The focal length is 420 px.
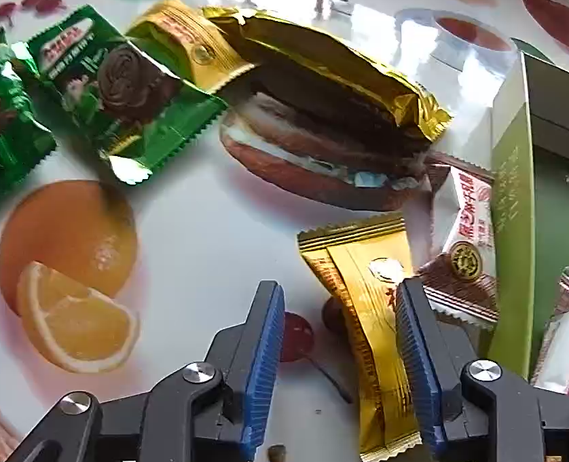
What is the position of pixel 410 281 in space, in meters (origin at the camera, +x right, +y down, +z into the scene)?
(0.034, 0.014, 0.109)

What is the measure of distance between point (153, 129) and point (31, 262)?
0.243 ft

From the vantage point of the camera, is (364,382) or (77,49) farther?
(77,49)

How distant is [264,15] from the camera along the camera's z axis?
7.15 inches

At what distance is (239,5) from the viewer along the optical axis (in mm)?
220

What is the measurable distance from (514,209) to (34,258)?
0.607ft

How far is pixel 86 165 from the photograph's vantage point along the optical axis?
0.164m

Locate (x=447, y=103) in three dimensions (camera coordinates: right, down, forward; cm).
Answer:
(8.3, -6.4, 19.4)

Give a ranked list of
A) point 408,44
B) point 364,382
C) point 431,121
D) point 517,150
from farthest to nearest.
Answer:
point 408,44 → point 431,121 → point 517,150 → point 364,382

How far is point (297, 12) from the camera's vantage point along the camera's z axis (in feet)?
0.720

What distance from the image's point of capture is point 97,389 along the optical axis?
0.418 ft

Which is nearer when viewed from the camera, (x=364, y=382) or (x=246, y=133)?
(x=364, y=382)

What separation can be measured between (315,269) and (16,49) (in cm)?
20.1

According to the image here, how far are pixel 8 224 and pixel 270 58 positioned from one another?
14.3 cm

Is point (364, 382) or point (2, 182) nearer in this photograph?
point (364, 382)

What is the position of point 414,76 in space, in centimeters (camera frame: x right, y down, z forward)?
(6.7, -8.1, 20.1)

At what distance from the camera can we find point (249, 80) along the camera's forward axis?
19.1cm

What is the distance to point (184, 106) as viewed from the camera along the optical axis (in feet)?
0.547

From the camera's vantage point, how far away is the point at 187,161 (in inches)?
6.63

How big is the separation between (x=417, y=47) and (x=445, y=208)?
117 millimetres

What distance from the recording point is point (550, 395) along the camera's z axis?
0.228 ft

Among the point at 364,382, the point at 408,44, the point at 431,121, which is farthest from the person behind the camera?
the point at 408,44

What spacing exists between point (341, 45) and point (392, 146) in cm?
5.1
